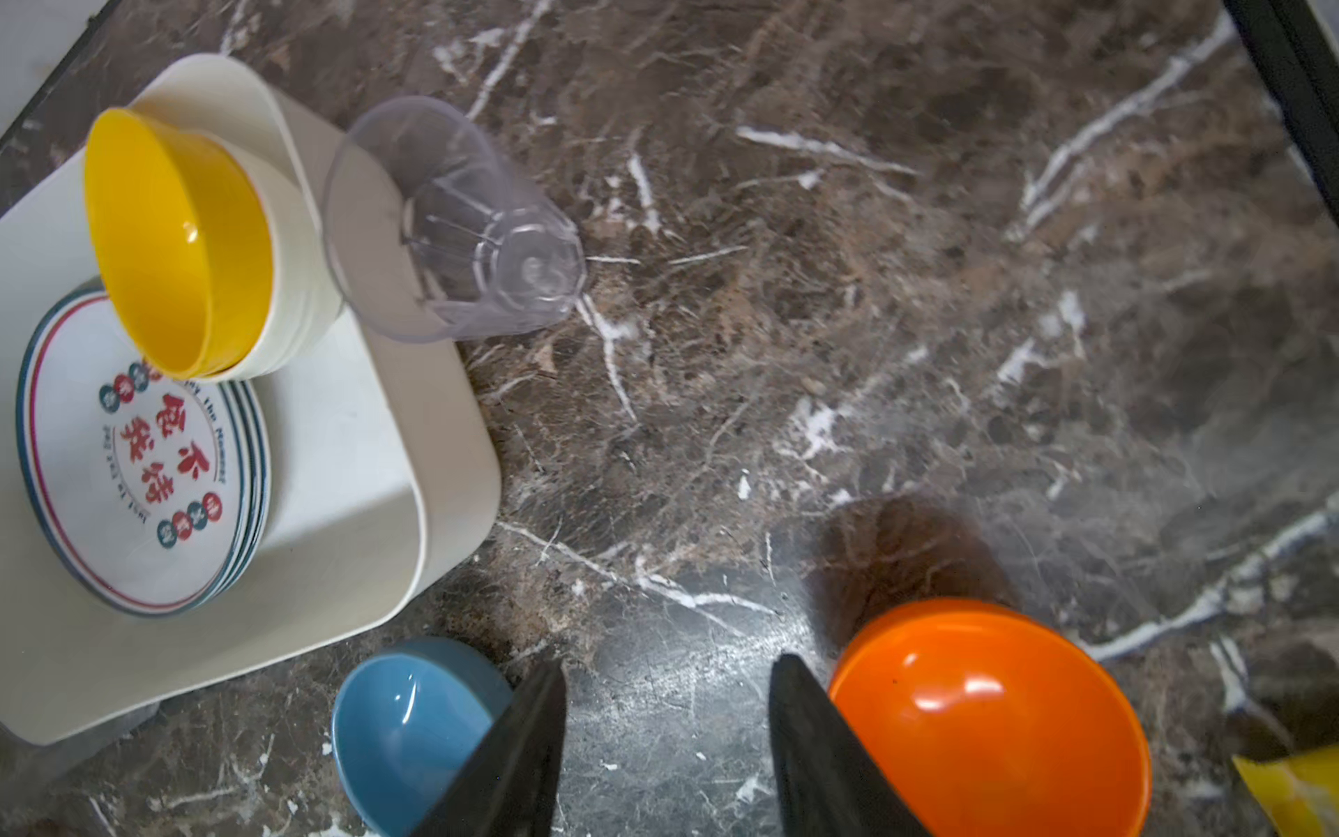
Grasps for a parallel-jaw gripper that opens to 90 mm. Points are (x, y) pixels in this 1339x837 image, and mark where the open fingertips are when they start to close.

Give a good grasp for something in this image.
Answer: [[513, 137], [529, 345]]

